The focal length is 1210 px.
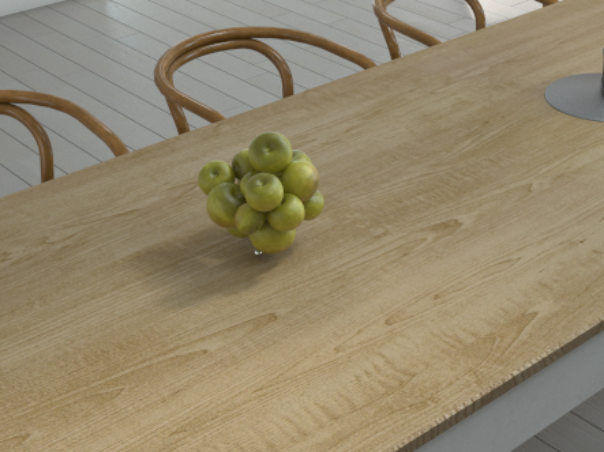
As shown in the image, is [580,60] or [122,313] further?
[580,60]

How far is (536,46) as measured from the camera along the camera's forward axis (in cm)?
289

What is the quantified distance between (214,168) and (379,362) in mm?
465

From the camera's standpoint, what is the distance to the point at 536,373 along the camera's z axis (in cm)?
188

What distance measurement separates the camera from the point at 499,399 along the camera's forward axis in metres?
1.84

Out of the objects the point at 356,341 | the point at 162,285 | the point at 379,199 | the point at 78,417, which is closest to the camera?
the point at 78,417

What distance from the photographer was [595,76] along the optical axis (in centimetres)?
269

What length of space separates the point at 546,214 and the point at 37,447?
3.20 ft

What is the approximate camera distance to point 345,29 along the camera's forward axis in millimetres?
5289

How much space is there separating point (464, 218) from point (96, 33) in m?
3.49

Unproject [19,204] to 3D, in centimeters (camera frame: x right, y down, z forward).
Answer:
(-52, -4, 228)

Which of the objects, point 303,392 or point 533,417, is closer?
point 303,392

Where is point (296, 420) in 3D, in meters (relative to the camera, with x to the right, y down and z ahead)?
(-0.01, 0.26, 1.71)

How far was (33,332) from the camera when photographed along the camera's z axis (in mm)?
1918

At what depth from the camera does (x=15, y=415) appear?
1.75 m

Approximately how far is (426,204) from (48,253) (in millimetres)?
671

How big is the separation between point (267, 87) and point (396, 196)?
8.39 ft

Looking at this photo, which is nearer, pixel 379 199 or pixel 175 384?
pixel 175 384

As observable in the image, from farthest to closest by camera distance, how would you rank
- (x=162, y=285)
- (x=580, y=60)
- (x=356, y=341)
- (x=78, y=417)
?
(x=580, y=60)
(x=162, y=285)
(x=356, y=341)
(x=78, y=417)

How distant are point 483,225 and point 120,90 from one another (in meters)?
2.87

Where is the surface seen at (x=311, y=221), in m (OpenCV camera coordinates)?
(0.02, -0.01, 2.18)

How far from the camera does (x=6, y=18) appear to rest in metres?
5.54

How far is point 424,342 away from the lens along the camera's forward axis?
1850mm
